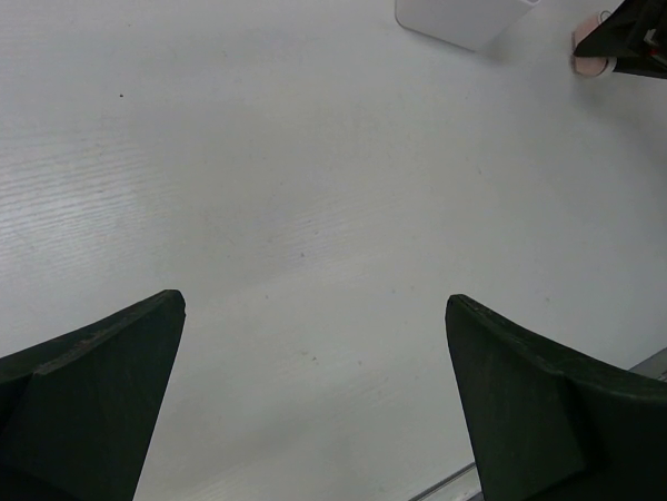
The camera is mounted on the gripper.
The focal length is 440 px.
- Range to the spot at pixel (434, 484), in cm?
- 32 cm.
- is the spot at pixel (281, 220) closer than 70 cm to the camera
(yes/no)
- Yes.
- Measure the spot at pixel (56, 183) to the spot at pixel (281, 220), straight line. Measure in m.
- 0.14 m.
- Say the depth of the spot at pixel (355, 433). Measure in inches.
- 12 in.
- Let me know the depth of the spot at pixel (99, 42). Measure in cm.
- 28 cm.
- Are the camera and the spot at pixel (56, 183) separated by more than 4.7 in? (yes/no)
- Yes.
